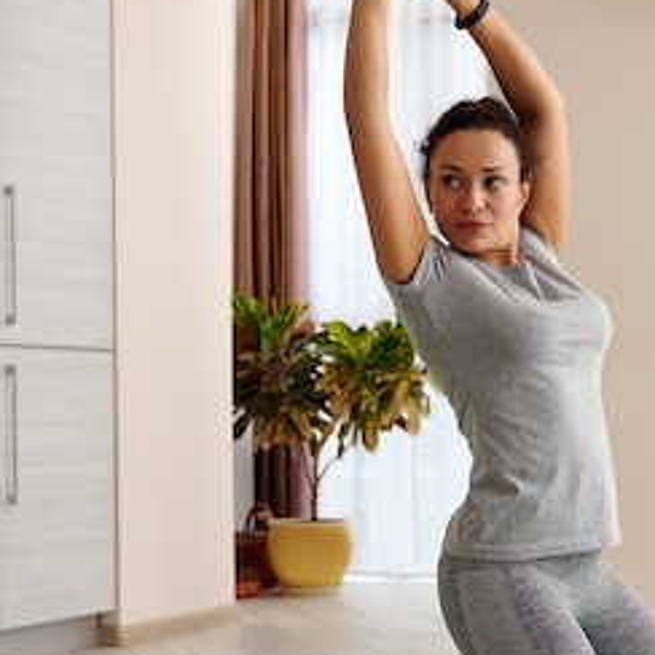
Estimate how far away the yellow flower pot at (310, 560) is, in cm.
570.7
